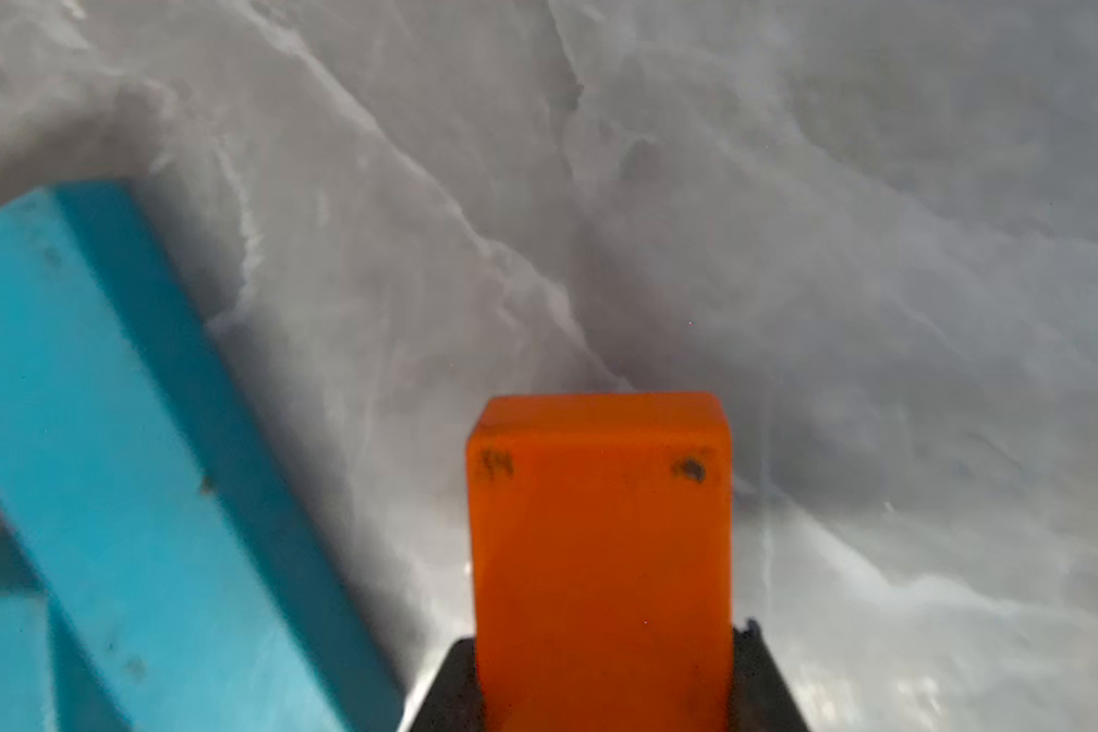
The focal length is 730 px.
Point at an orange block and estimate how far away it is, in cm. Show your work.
Pixel: (604, 473)
Edge pixels: (477, 662), (731, 661)
Apparent span = √((731 − 477)² + (662 − 661)²) = 254 px
True span ≈ 3.0 cm
Depth = focal length × true span / apparent span = 730 × 3.0 / 254 = 8.6 cm
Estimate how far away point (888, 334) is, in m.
0.112
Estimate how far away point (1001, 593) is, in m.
0.116
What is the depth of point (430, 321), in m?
0.113
